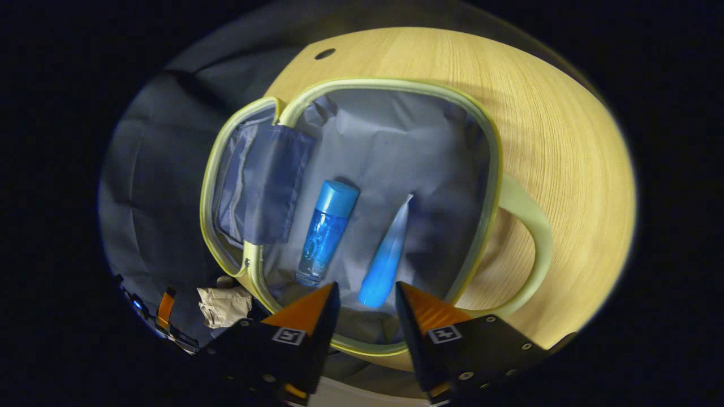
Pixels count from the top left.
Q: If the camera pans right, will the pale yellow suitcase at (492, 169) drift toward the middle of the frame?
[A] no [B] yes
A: B
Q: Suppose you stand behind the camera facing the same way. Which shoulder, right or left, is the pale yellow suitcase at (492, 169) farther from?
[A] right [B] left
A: B
